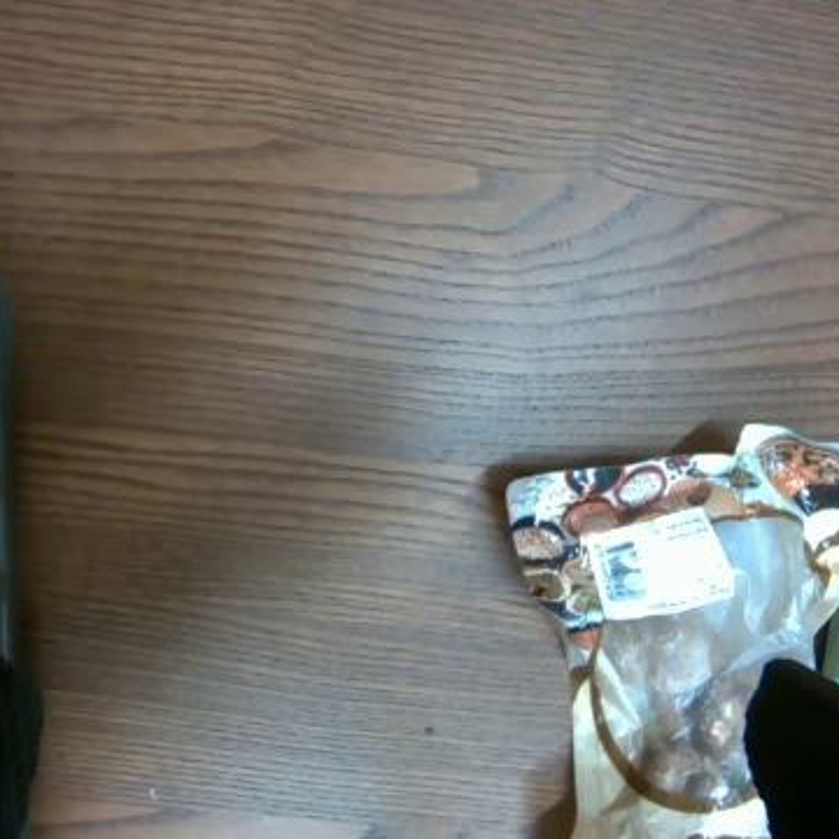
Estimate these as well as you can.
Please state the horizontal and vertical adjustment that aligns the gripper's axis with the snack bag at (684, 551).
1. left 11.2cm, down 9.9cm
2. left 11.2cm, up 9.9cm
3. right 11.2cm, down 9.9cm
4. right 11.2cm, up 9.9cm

3. right 11.2cm, down 9.9cm

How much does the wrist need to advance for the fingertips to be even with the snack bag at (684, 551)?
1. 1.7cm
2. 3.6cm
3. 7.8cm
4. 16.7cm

4. 16.7cm

